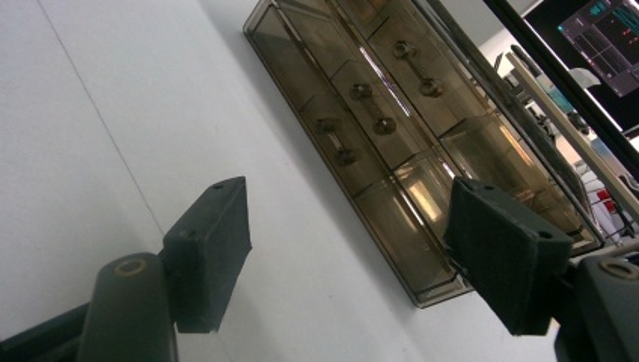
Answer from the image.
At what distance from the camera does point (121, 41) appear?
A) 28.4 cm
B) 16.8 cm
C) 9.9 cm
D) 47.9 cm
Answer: B
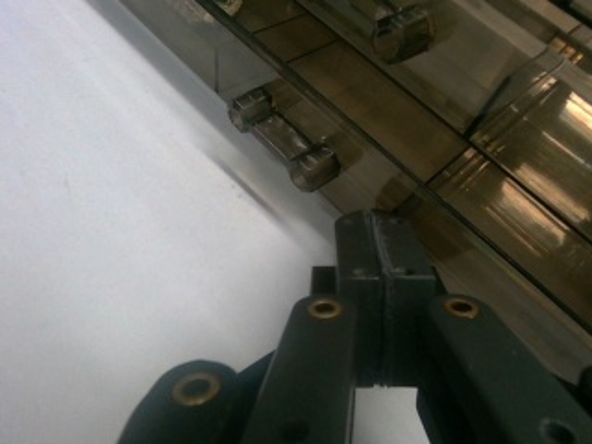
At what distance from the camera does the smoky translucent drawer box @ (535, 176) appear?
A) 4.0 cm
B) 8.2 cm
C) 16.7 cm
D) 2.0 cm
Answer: B
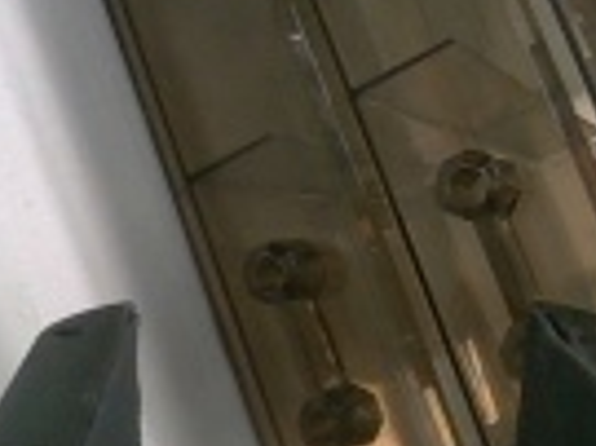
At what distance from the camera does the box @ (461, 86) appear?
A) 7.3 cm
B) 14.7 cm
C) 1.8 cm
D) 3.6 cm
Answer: B
